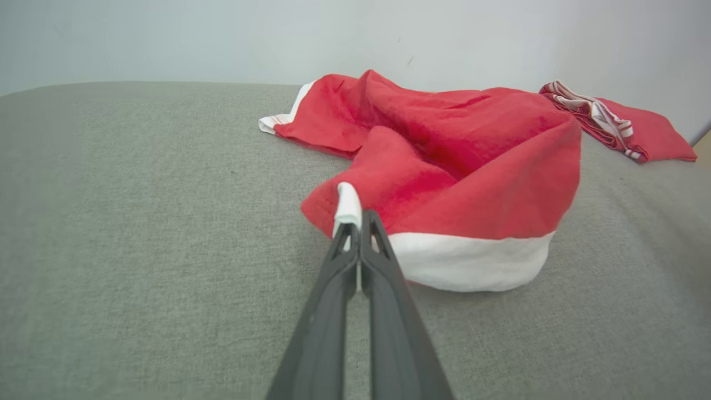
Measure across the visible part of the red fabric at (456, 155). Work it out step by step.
Actual size: about 17.4 cm
Endpoints: (329, 153), (579, 157)
Size in the image = sqrt((579 - 329)^2 + (157 - 153)^2) = 250 px
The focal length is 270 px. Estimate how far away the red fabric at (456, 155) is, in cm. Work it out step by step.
Depth = focal length * actual size / size in the image = 270 * 17.4 / 250 = 18.8 cm
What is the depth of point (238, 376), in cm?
12.4
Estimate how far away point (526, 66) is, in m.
0.600
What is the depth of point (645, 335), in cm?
17.0
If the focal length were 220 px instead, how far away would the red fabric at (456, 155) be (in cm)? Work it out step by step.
Depth = focal length * actual size / size in the image = 220 * 17.4 / 250 = 15.3 cm
